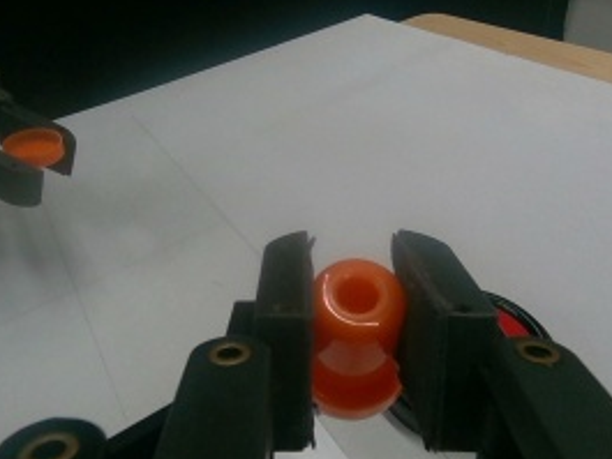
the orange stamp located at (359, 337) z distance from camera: 8.8 centimetres
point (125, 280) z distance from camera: 27.3 centimetres
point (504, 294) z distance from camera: 22.9 centimetres
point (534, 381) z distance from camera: 6.3 centimetres
